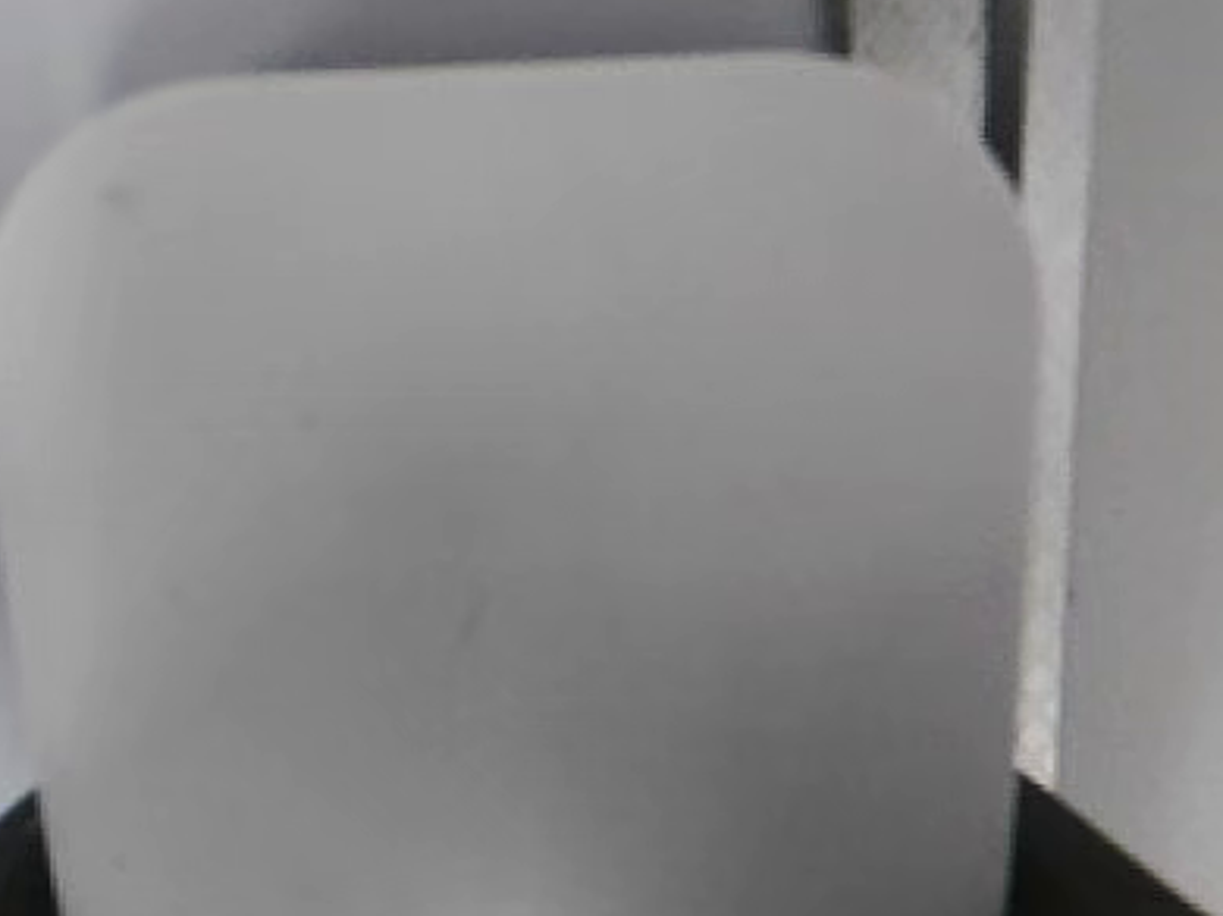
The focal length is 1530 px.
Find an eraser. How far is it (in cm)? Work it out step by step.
Location: (500, 572)
Edge pixels: (26, 705), (1011, 705)
Apparent span = 1011 - 26 = 985 px
Actual span ≈ 6.0 cm
Depth = focal length · actual span / apparent span = 1530 · 6.0 / 985 = 9.3 cm
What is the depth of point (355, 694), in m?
0.09
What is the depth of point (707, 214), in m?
0.09
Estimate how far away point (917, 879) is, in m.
0.10
